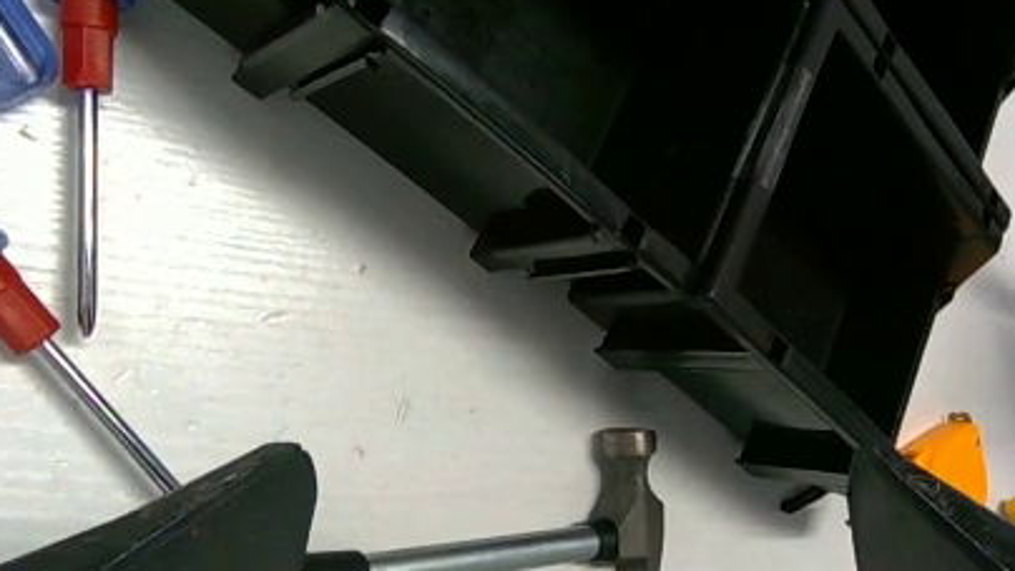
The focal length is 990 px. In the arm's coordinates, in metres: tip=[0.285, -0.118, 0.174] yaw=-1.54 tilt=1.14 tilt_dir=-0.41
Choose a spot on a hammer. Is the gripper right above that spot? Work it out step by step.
Hammer: pixel (621, 537)
Where the gripper would land: (195, 453)
Gap right in the picture ≈ 0.142 m
Gap up in the picture ≈ -0.030 m
Picture right, in the arm's axes = (cos(yaw), sin(yaw)) = (cos(-1.54), sin(-1.54)) = (0.031, -1.000)
Picture up, in the arm's axes = (-sin(yaw), cos(yaw)) = (1.000, 0.031)
Move = gap right × picture right + gap up × picture up = 0.142 × (0.031, -1.000) + (-0.030) × (1.000, 0.031) = (-0.026, -0.143) m
Goal = tip + move = (0.285, -0.118) + (-0.026, -0.143) = (0.259, -0.261) m
Distance to move = √((-0.026)² + (-0.143)²) = 0.145 m
Lined up (within 0.02 m)? 0.145 ≥ 0.02, so no
